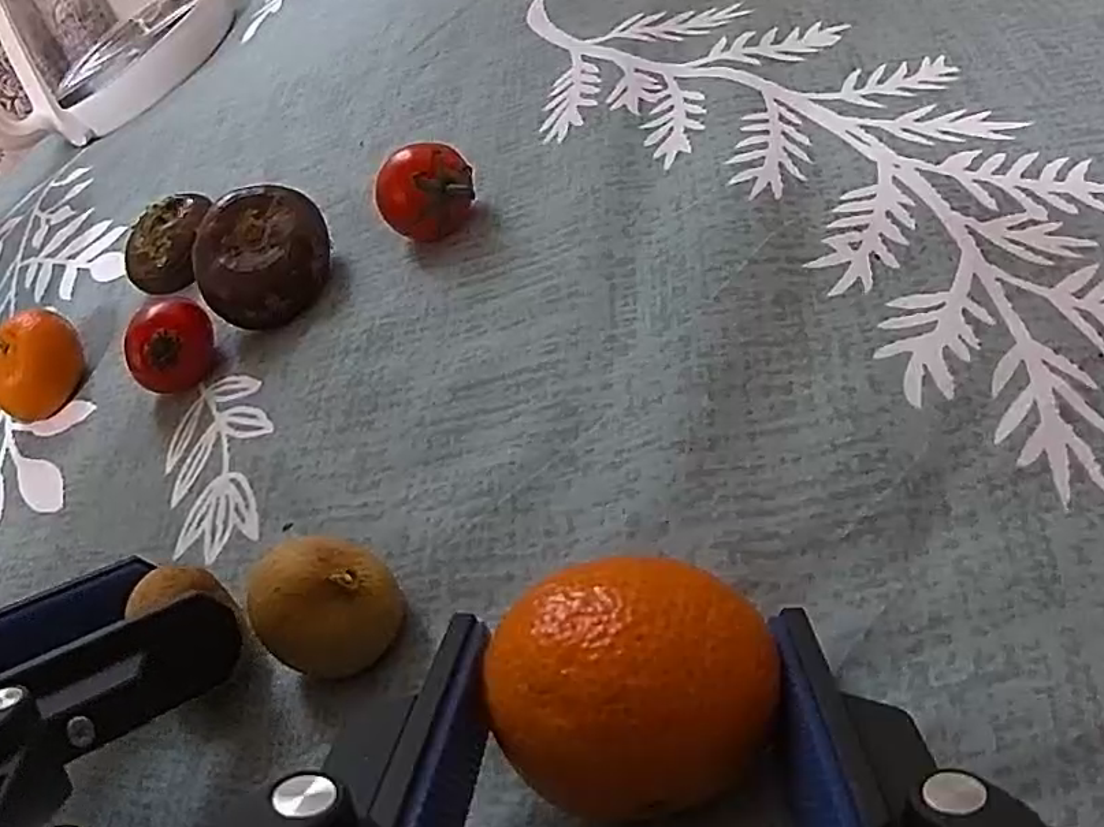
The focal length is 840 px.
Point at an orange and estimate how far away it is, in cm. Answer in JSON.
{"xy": [628, 681], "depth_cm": 9.6}
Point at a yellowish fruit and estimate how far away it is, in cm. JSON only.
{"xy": [324, 602], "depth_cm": 13.8}
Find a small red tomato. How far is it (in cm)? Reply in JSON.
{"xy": [423, 187], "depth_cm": 21.3}
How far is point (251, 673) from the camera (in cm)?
15.3
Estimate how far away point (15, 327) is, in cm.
23.6
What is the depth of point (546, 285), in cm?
19.8
